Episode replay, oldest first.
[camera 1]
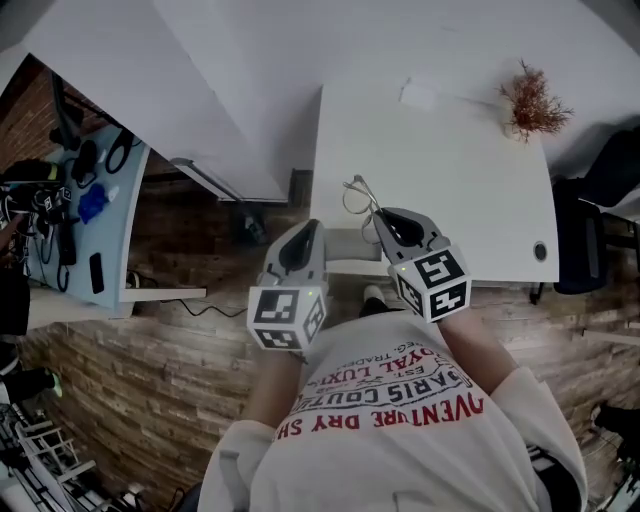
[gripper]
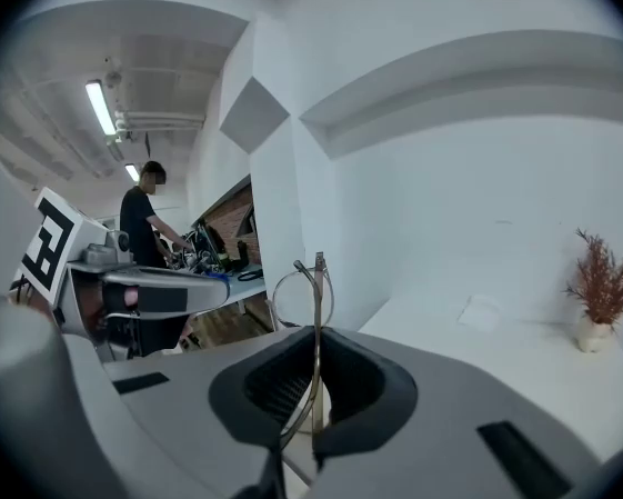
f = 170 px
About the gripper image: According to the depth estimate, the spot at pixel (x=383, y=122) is 45.2 centimetres from the camera.
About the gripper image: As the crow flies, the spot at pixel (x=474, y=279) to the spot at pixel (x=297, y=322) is 69.8 centimetres.
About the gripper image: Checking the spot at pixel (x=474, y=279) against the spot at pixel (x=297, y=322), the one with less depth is the spot at pixel (x=474, y=279).
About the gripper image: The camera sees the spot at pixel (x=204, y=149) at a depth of 190.6 centimetres.
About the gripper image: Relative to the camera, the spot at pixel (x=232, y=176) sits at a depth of 118.7 centimetres.
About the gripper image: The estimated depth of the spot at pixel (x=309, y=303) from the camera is 65.4 centimetres.
